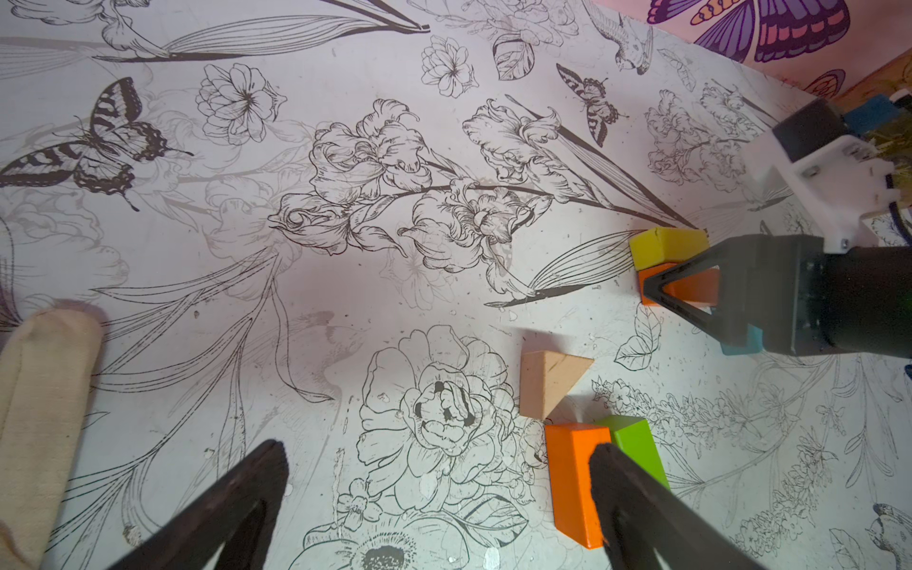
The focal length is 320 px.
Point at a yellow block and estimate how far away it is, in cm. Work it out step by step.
Location: (663, 244)
Endpoints: (631, 252), (707, 236)
Size in pixels = sqrt((707 - 631)^2 + (252 - 236)^2) = 78 px
Physical size ≈ 6.8 cm
Depth = focal length * physical size / size in pixels = 320 * 6.8 / 78 = 27.9 cm
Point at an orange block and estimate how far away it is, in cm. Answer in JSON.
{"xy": [571, 440], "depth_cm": 20.0}
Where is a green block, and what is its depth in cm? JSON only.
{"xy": [631, 436], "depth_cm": 21.1}
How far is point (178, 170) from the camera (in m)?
0.202
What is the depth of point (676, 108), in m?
0.387
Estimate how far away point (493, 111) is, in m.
0.296
